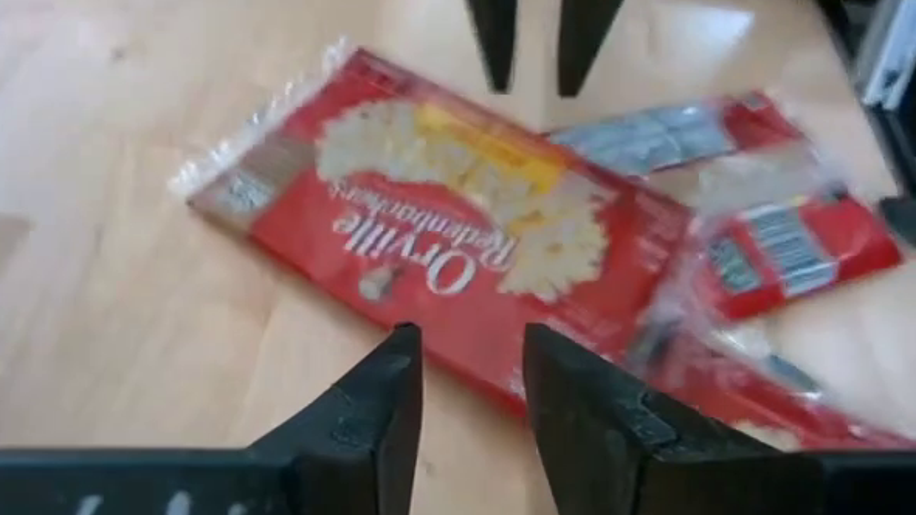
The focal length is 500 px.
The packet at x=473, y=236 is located 8.0 cm from the end effector's fingertips.
